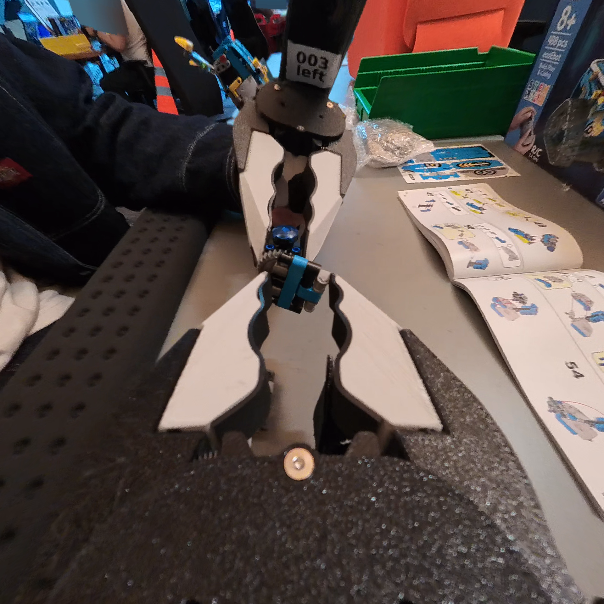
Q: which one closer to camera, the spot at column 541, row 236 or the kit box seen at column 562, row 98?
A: The spot at column 541, row 236.
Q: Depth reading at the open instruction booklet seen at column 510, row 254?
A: ~25.1 centimeters.
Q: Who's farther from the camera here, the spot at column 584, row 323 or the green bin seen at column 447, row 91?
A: The green bin seen at column 447, row 91.
